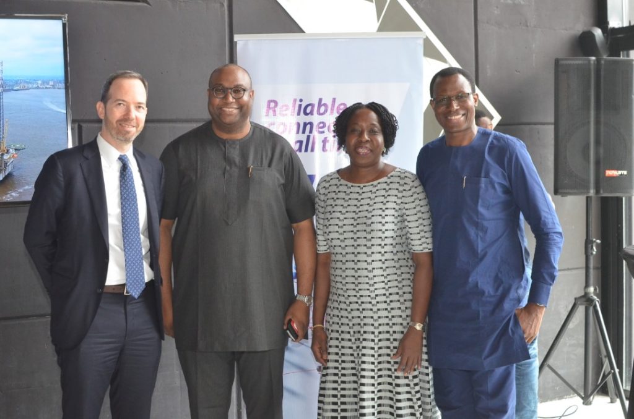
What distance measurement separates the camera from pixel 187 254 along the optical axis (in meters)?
2.38

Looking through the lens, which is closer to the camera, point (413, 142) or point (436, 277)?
point (436, 277)

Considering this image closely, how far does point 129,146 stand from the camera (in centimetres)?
238

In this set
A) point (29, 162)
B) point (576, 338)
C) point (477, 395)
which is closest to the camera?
point (477, 395)

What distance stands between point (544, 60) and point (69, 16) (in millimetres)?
2945

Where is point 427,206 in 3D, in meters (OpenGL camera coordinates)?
(0.40, 0.01, -2.29)

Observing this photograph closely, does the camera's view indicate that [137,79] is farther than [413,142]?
No

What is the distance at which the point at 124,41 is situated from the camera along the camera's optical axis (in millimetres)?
3299

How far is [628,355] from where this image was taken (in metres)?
4.34

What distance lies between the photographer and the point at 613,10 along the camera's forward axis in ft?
13.8

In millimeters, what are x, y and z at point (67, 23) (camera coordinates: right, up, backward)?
(-1255, 938, -3145)

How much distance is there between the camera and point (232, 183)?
7.79 feet

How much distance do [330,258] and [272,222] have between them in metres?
0.26

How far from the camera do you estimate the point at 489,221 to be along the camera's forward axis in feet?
7.32

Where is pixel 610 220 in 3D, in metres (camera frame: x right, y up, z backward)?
(2.02, -0.08, -4.31)

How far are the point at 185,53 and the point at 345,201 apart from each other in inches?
63.6

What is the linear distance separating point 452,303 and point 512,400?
1.38 feet

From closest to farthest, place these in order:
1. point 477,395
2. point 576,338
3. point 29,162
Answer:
point 477,395 → point 29,162 → point 576,338

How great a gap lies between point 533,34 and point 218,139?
2.65 meters

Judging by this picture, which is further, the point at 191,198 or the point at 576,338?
the point at 576,338

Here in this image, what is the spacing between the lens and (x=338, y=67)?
3367 mm

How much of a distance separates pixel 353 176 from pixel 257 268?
50cm

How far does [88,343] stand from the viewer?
221cm
